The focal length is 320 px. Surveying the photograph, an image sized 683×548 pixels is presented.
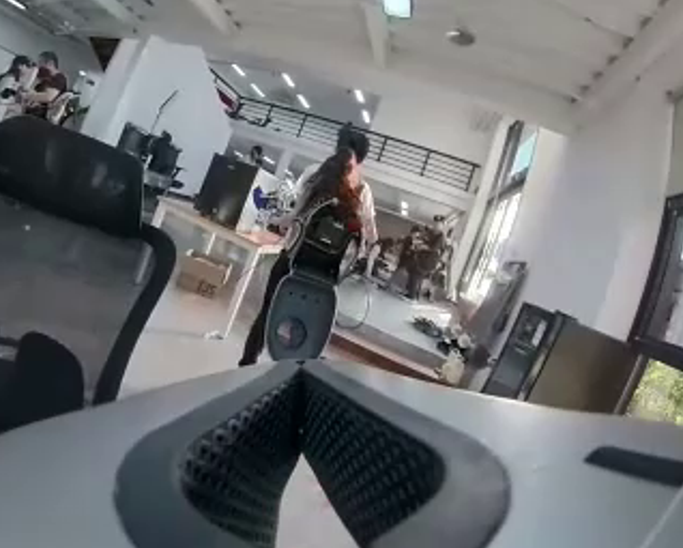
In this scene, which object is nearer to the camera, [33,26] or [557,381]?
[557,381]

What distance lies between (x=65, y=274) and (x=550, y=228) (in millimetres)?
3622

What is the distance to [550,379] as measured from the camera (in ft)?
4.403

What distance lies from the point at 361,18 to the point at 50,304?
130.10 inches

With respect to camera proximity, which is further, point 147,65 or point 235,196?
point 147,65

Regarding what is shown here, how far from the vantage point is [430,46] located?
2.645 meters

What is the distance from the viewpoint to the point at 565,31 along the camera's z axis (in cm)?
180.3

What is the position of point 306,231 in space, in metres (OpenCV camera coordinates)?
(-0.183, -0.221, 1.676)

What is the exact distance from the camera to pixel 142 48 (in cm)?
343.8

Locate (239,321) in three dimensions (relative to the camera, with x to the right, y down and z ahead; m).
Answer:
(-0.885, 0.435, 2.802)

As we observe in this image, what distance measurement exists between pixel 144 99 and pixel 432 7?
4.270 meters

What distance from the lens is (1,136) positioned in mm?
382

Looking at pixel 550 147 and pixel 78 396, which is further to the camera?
pixel 550 147

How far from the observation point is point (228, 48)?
331.4 cm

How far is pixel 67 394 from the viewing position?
1.566 feet

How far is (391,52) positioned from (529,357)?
123.11 inches

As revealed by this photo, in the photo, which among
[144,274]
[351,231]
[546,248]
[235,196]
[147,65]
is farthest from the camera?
[147,65]

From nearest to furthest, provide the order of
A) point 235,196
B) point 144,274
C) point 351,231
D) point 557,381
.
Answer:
point 144,274
point 557,381
point 351,231
point 235,196

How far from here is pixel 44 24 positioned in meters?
3.081

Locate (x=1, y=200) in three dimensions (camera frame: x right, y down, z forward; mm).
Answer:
(-650, -107, 417)

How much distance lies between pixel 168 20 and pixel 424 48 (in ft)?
11.916

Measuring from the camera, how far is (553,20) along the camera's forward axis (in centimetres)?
175.1

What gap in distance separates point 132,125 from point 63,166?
4765mm
